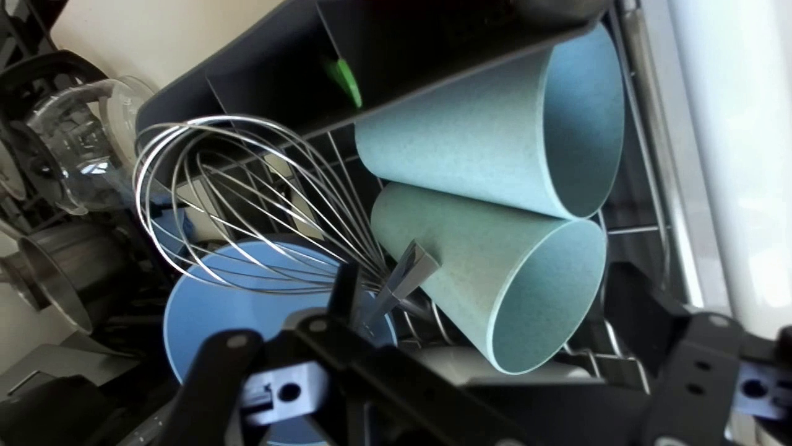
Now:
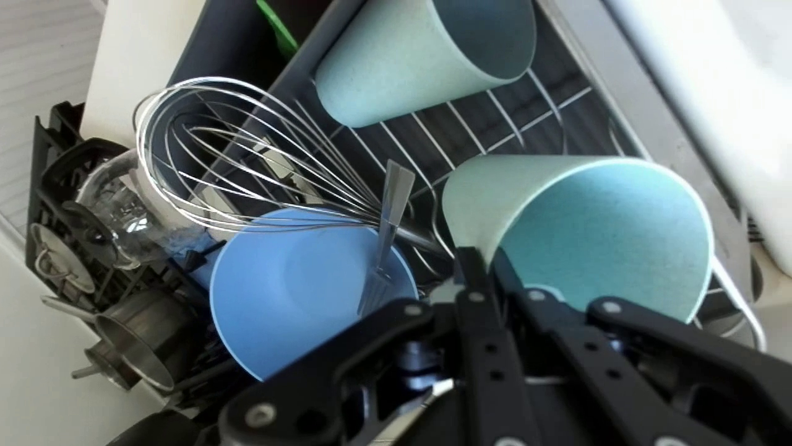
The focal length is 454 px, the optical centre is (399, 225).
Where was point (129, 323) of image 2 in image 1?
[55, 255]
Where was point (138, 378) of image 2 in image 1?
[53, 305]
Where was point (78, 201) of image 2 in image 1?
[31, 124]
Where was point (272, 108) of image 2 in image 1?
[303, 146]
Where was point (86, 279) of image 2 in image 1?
[19, 184]
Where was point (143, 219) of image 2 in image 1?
[104, 163]
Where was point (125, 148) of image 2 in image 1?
[102, 75]
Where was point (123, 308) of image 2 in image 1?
[53, 237]
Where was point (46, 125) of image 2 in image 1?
[10, 11]
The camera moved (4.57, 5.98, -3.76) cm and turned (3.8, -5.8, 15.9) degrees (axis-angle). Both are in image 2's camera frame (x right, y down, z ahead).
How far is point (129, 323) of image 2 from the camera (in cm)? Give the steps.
Match in image 1: (55, 255)
Lens distortion: small
With the camera's turn undone = (55, 255) rotated by (-3.8, 5.8, -15.9) degrees = (142, 364)
Parallax in y = 364 − 323 = 41 px
Pixels from centre = 364 − 225 = 139 px
Depth = (focal length × move down − pixels from centre × move ahead) / parallax = (454 × 5.98 − 139 × (-3.76)) / 41 = (2714.92 − (-522.64)) / 41 = 3237.56 / 41 = 79.0 cm
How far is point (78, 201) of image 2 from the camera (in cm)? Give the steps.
Match in image 1: (31, 124)
Lens distortion: small
With the camera's turn undone = (31, 124) rotated by (-3.8, 5.8, -15.9) degrees = (95, 251)
Parallax in y = 251 − 201 = 50 px
Pixels from centre = 251 − 225 = 26 px
Depth = (focal length × move down − pixels from centre × move ahead) / parallax = (454 × 5.98 − 26 × (-3.76)) / 50 = (2714.92 − (-97.76)) / 50 = 2812.68 / 50 = 56.3 cm
